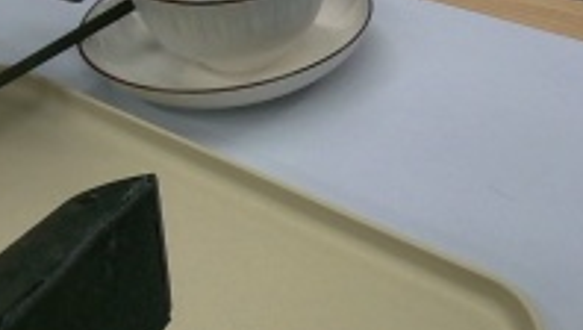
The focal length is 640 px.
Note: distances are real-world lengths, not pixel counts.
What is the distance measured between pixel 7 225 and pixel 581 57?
33.6cm

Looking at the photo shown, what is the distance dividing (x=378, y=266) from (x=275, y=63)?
0.505ft

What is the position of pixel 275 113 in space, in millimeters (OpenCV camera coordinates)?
(-8, -30, 374)

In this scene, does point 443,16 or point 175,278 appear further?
point 443,16

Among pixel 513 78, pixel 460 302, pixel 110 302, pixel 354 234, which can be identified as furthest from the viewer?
pixel 513 78

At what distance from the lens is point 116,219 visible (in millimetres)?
81

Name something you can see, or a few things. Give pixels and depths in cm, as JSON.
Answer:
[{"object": "large beige tray", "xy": [207, 296], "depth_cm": 27.8}]

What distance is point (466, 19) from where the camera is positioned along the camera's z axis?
43.3 centimetres

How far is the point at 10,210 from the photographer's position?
13.15 inches

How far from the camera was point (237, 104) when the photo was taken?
0.36 metres

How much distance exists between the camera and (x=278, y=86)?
352 mm

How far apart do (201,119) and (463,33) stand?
0.595ft

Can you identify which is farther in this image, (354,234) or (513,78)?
(513,78)

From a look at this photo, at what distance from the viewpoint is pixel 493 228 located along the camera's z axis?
0.943 feet

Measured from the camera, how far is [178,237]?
307 millimetres

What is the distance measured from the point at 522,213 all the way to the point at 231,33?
0.578ft

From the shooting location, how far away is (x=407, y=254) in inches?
10.69

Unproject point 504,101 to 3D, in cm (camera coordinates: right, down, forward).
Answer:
(12.4, -3.7, 35.8)
